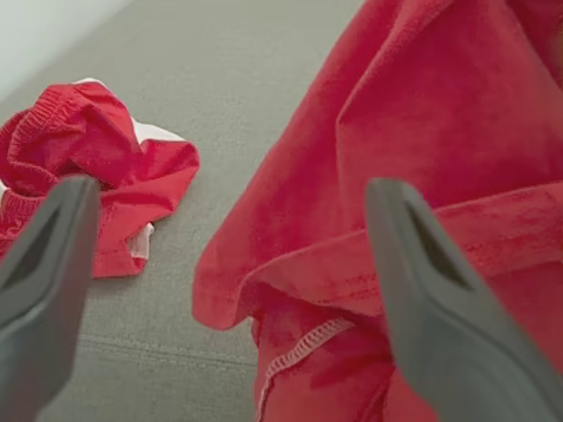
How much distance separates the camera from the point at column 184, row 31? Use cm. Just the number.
90
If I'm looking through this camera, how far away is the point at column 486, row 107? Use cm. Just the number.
19
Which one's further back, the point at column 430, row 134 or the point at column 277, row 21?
point at column 277, row 21
